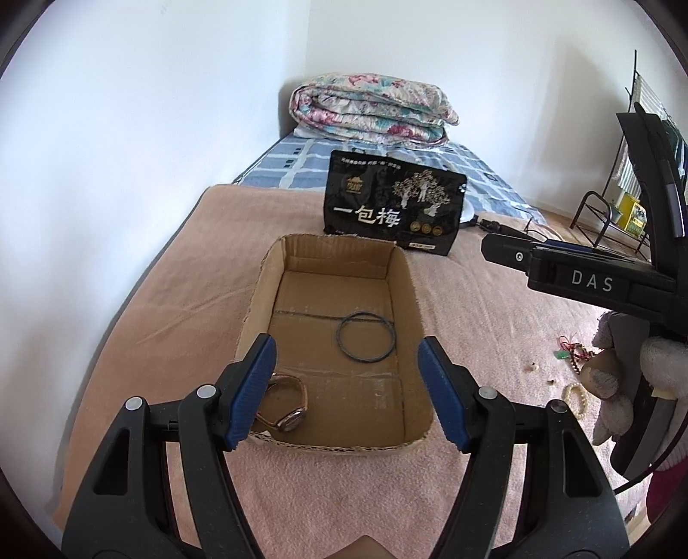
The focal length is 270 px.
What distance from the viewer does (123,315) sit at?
281mm

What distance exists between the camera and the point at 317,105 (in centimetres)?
96.7

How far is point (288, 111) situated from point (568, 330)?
1.349 m

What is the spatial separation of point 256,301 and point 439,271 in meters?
0.298

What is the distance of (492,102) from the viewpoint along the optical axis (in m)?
1.255

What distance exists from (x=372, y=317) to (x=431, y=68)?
1.591 m

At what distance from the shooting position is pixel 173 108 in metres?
0.338

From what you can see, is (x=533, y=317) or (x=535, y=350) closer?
(x=535, y=350)

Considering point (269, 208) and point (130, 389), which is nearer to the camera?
point (130, 389)

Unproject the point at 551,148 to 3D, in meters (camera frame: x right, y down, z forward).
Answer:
(1.539, -0.909, 1.363)

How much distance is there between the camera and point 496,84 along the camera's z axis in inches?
45.82

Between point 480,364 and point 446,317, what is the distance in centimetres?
8.4

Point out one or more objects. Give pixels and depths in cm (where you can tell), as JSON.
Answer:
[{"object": "pearl bracelet", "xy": [576, 400]}, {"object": "tan strap", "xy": [288, 406]}, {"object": "open cardboard box", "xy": [413, 310], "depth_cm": 28.5}, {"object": "folded floral quilt", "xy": [370, 108], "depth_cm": 98.3}, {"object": "metal rack", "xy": [602, 215]}, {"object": "thin dark ring bangle", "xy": [366, 338]}]

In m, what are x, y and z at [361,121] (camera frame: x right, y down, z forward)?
(0.074, -0.646, 1.019)

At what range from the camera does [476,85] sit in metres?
1.196

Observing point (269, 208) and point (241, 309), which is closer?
point (241, 309)

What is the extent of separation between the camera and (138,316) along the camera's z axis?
0.938 ft

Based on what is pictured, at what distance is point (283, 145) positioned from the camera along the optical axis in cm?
96.6
